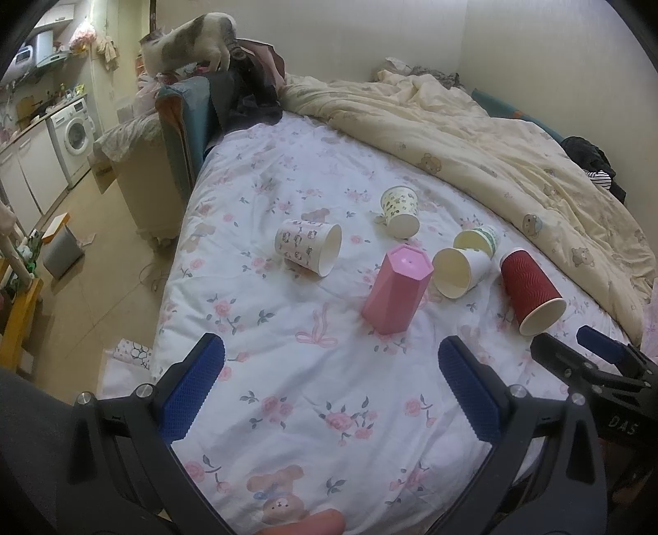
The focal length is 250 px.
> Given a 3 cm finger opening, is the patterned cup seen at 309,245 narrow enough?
No.
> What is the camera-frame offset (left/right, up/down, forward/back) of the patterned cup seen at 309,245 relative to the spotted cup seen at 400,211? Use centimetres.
left: 13.6, then down: 6.1, then back: 7.6
